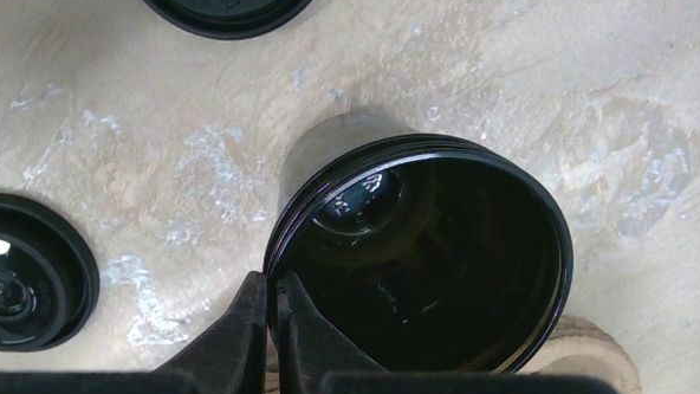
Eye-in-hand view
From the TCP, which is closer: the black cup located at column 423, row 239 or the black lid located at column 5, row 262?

black cup

